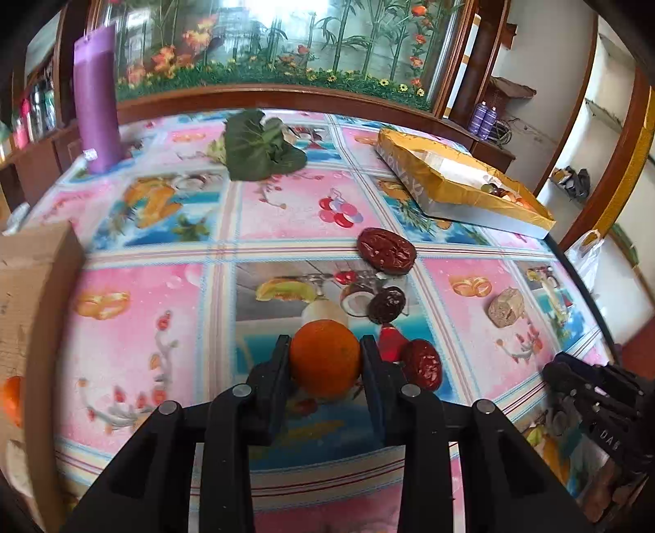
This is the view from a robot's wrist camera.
distance camera to pixel (127, 342):
4.3 in
depth of pixel (278, 239):
7.3 in
extra depth of pixel (478, 283) over pixel (337, 399):
3.1 in
